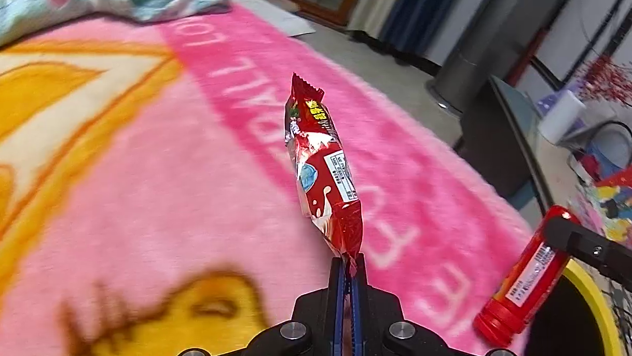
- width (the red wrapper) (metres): 0.023
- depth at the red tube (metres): 0.167
